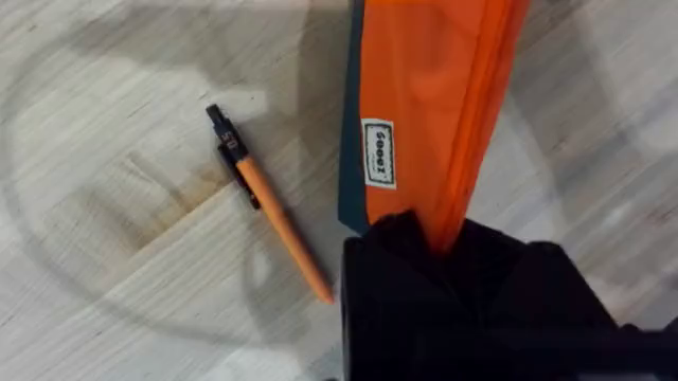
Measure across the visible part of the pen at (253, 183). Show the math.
Real size: about 14.2 cm
Opposite edges: (208, 108), (325, 301)
Size in the image = sqrt((325 - 208)^2 + (301 - 108)^2) = 226 px
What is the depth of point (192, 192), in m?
0.225
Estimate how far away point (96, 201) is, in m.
0.213
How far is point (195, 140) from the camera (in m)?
0.219
